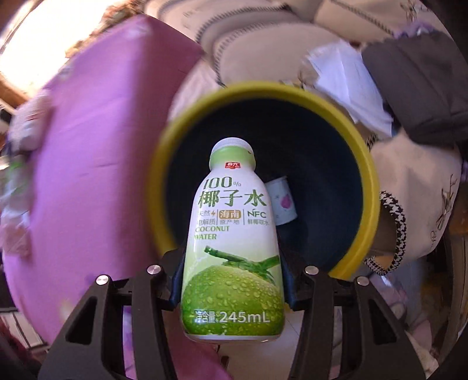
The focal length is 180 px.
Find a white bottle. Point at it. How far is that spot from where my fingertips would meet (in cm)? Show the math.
Where the fingertips would meet: at (233, 241), depth ≈ 12.9 cm
White bottle: at (233, 281), depth ≈ 6.8 cm
Ahead = object depth - fingertip depth = 6.8 - 12.9 = -6.1 cm
Right of the fingertips ≈ -0.1 cm
Down from the fingertips ≈ 0.1 cm
Straight-line distance = √(ahead² + right² + down²) = √((-6.1)² + (-0.1)² + 0.1²) = 6.1 cm
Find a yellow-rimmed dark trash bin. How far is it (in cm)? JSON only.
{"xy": [299, 137], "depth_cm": 21.8}
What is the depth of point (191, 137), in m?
0.194
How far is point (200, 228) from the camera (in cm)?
8.8
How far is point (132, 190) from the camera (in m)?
0.129
